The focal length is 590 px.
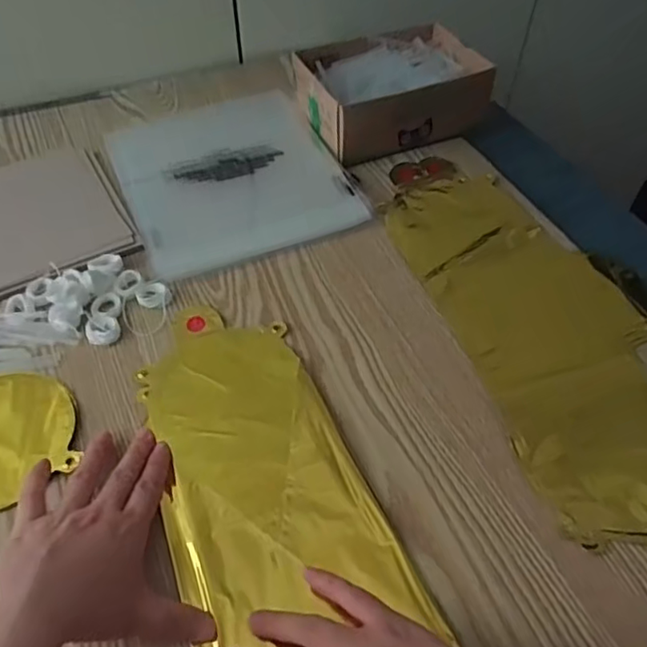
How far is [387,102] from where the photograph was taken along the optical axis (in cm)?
58.9

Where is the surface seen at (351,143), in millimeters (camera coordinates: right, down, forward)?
(28, -184, 604)

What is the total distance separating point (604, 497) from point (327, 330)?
0.775ft

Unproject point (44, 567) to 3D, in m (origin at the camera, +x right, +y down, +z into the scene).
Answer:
(-0.138, 0.120, 0.288)

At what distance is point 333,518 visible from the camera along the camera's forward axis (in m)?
0.38

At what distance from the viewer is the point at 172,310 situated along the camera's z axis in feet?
1.64

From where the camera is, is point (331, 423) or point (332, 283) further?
point (332, 283)

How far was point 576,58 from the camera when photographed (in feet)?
4.01

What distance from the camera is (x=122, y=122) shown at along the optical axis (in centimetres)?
66.7

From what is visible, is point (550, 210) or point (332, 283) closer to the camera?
point (332, 283)

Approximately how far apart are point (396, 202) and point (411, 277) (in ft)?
0.32

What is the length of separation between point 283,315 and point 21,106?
470 mm

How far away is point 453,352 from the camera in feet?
1.55

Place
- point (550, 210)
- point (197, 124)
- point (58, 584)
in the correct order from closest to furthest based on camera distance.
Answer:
1. point (58, 584)
2. point (197, 124)
3. point (550, 210)

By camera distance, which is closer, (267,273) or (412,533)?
(412,533)

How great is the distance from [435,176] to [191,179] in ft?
0.82

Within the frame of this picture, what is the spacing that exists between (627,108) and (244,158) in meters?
0.95

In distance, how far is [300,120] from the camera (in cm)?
64.9

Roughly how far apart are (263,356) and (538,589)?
24.8 cm

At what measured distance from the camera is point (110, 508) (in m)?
0.36

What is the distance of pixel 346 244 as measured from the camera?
55.4 centimetres

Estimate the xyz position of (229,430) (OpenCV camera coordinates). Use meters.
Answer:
(-0.068, 0.077, 0.425)

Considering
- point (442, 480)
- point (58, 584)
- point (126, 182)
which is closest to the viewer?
point (58, 584)
